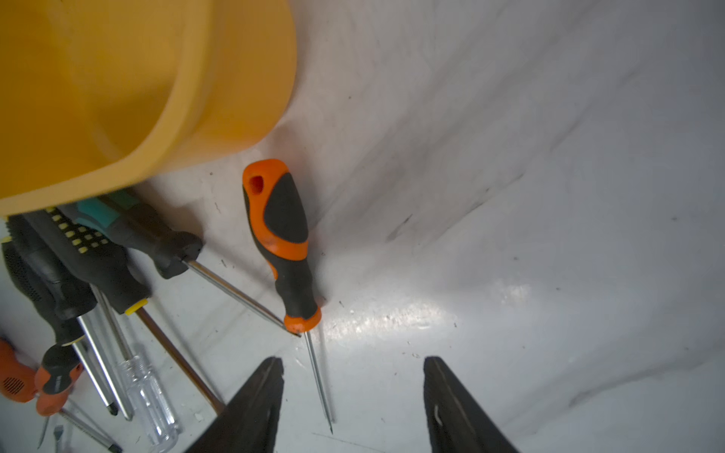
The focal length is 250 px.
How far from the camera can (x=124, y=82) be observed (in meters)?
0.14

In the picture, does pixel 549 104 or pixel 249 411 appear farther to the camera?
pixel 549 104

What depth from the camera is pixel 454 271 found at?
0.378 feet

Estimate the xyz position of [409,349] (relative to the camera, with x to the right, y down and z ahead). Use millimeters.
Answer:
(29, 59, 130)

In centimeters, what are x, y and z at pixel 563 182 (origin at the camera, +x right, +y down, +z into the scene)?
(8.1, -1.6, 9.7)

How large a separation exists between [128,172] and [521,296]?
0.15 m

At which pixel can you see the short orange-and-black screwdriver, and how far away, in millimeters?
(282, 235), 106 millimeters

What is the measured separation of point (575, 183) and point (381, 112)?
0.08 meters

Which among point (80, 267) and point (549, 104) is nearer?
point (549, 104)

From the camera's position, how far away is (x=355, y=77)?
10.8cm

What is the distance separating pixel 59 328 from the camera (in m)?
0.19

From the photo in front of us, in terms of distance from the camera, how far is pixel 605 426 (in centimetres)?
11.2

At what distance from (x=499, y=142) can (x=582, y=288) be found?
65 millimetres

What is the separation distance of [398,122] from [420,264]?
0.06 metres

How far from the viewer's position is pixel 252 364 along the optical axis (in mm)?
163

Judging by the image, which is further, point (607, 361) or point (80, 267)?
point (80, 267)

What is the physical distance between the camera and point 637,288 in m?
0.10

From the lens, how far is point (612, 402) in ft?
0.36
